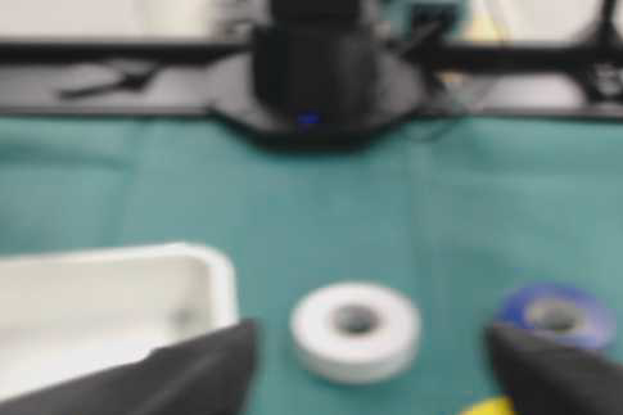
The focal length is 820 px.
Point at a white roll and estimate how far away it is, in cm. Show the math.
Location: (357, 330)
Edges: (292, 333), (419, 333)
Apparent size = 419 − 292 = 127 px
True size ≈ 7.9 cm
Distance = focal length × true size ÷ apparent size = 820 × 7.9 ÷ 127 = 51.0 cm
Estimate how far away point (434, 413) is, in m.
0.49
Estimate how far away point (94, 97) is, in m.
0.82
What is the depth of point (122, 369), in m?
0.13
